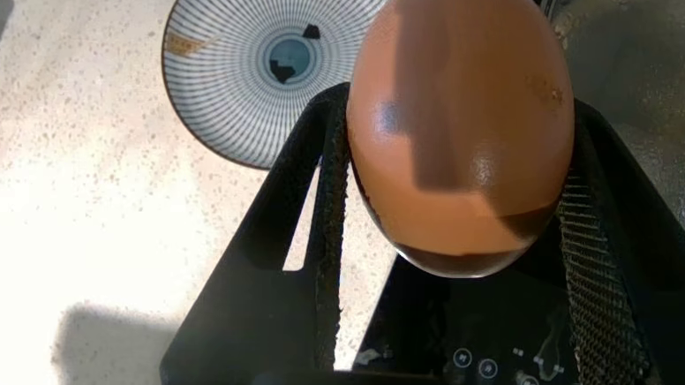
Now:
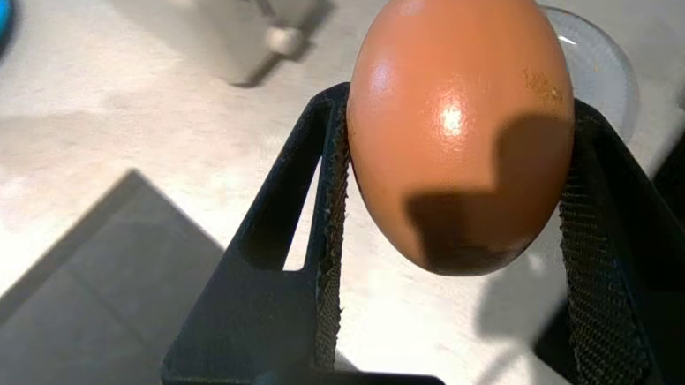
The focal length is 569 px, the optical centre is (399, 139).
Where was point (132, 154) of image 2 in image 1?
out of view
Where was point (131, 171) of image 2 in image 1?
out of view
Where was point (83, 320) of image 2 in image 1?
out of view
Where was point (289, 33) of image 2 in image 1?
out of view
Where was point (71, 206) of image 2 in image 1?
out of view
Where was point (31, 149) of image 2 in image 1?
out of view
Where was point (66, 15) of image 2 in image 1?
out of view
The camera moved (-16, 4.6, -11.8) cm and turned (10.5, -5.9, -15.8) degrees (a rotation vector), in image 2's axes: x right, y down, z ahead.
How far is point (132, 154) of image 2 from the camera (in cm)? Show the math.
Match in image 1: out of view, so can't triangulate
Depth by eye ~ 55.4 cm
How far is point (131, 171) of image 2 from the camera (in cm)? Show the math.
Match in image 1: out of view, so can't triangulate
Depth by eye ~ 54.9 cm
